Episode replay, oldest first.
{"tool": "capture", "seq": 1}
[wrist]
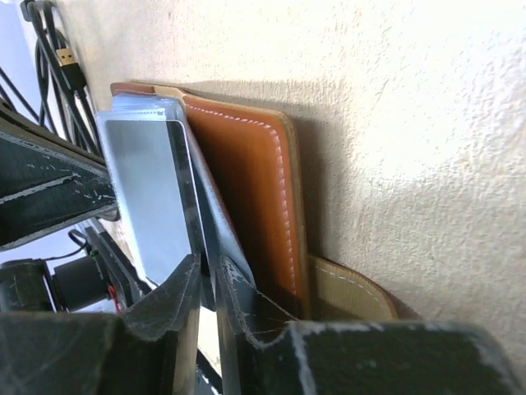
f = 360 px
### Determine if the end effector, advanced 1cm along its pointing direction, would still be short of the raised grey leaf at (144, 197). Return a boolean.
true

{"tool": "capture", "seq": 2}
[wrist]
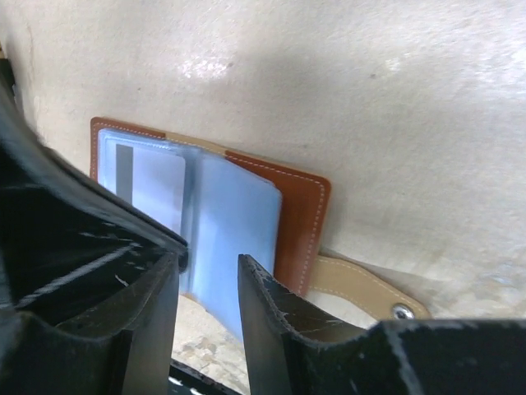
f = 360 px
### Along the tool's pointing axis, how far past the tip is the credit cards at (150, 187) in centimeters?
The fingertips would draw level with the credit cards at (150, 187) after a forward move of 7.0cm.

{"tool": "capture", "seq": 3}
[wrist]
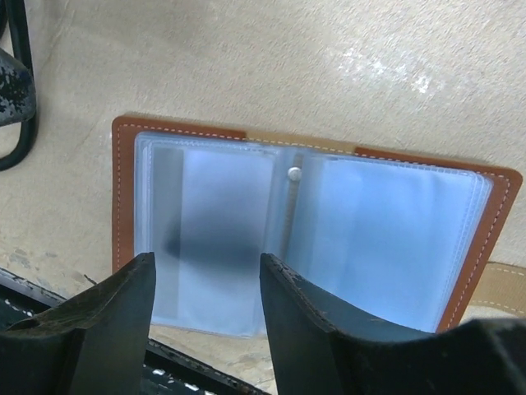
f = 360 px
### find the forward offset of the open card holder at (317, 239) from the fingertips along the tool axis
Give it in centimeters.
The approach-axis offset between the TCP and the open card holder at (317, 239) is 0.9cm.

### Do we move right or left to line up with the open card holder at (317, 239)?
With the gripper as reference, the open card holder at (317, 239) sits to the right.

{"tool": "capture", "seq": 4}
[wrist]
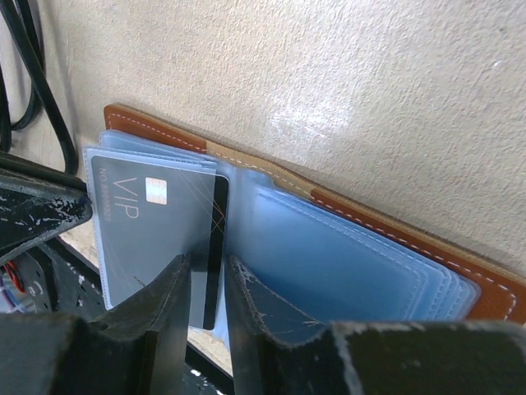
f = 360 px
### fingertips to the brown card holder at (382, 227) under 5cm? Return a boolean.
false

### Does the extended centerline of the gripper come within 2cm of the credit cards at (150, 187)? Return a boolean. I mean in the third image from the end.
false

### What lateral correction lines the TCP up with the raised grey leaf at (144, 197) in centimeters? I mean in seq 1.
Compared with the fingertips, the raised grey leaf at (144, 197) sits off to the side by 2.8cm left.

